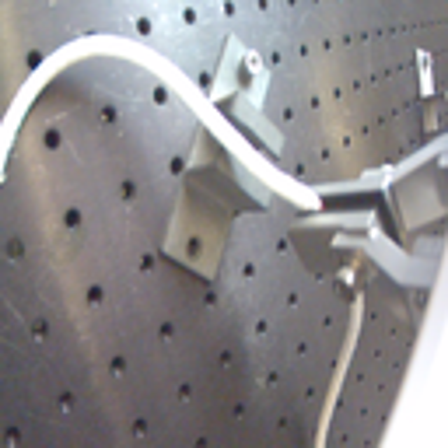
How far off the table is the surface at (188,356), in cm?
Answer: 0.0 centimeters.
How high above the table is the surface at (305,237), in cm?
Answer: 5.5 centimeters.
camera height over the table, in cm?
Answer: 14.3 centimeters.
